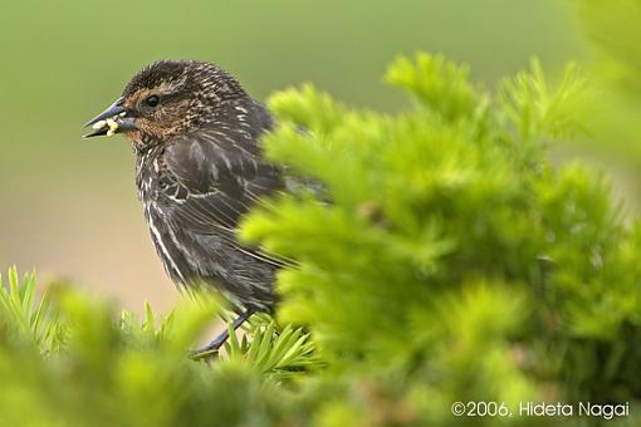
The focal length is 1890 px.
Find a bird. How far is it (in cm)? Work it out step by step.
Location: (201, 176)
Opposite edges: (164, 60), (244, 319)
Span in the image = √((244 − 164)² + (319 − 60)²) = 271 px
Physical span ≈ 9.6 cm
Depth = focal length × physical span ÷ span in the image = 1890 × 9.6 ÷ 271 = 67.0 cm
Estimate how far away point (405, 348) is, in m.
0.355
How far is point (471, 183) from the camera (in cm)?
35.3
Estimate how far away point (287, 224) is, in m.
0.356
